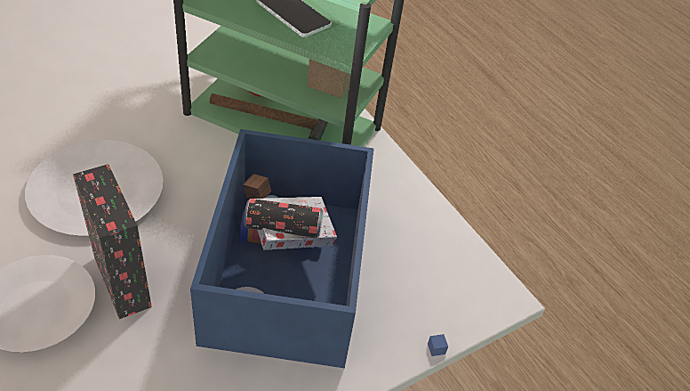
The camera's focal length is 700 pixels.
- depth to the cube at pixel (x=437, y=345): 1.23 m
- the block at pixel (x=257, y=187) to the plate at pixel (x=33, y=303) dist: 0.44 m
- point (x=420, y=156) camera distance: 2.65 m
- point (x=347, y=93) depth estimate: 1.48 m
